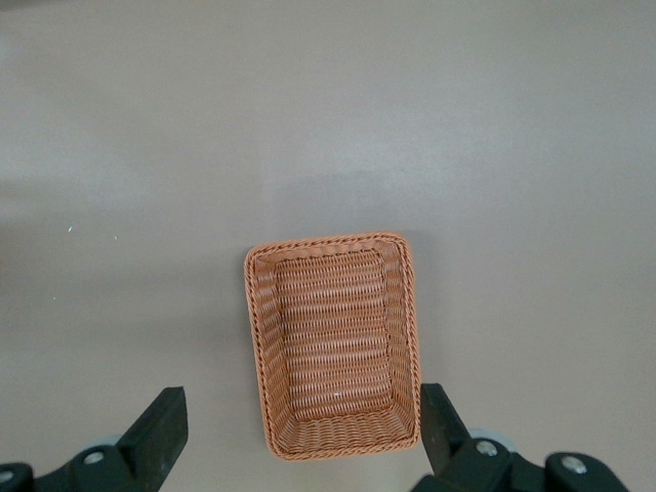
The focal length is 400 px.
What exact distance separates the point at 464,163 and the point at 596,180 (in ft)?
0.684

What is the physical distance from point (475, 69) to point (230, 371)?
2.007 ft

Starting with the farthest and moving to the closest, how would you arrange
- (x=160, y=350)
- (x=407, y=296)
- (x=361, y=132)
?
(x=160, y=350) > (x=361, y=132) > (x=407, y=296)

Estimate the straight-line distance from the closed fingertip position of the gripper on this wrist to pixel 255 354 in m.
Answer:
0.446

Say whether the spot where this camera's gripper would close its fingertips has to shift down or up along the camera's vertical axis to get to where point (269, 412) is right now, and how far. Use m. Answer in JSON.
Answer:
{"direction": "down", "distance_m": 0.190}

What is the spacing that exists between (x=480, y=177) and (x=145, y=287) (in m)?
0.559

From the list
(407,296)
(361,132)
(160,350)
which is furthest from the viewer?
(160,350)

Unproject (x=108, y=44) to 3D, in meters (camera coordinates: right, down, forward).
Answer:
(-0.336, -0.307, 0.593)

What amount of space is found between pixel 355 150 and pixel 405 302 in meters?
0.243

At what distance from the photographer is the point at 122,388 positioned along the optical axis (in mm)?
654

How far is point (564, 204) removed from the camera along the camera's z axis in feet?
2.028

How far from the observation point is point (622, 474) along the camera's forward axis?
2.200 ft

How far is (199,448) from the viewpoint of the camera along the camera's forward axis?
0.665m

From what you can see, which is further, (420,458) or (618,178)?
(420,458)

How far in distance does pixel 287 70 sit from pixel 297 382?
1.615 feet

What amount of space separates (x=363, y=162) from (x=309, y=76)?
15.3cm

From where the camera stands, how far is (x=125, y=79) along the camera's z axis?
0.599 m

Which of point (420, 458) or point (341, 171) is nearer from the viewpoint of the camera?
point (341, 171)

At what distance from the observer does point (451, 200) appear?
61.8cm

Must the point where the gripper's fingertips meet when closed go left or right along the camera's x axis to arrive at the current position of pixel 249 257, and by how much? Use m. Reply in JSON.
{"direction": "left", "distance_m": 0.107}

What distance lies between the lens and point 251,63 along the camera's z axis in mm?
595

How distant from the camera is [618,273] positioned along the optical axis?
0.630 m

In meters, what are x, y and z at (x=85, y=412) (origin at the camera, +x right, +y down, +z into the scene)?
(-0.410, 0.276, 0.657)

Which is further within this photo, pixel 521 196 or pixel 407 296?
pixel 521 196

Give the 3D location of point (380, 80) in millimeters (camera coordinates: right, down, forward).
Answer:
(76, -253, 598)

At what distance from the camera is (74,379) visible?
0.651m

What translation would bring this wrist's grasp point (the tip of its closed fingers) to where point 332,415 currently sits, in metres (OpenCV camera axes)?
(0.014, 0.219, 0.493)
